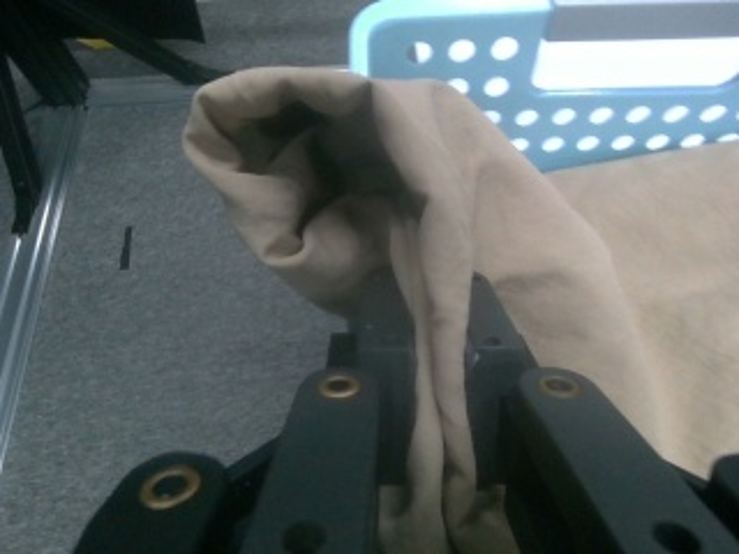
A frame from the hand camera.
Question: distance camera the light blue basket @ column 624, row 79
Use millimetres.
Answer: 187 mm

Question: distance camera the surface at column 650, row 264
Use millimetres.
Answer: 201 mm

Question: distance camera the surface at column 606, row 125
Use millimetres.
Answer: 205 mm

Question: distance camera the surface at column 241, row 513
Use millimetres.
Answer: 64 mm

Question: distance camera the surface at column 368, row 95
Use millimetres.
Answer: 90 mm

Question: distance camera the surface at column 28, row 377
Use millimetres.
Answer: 847 mm

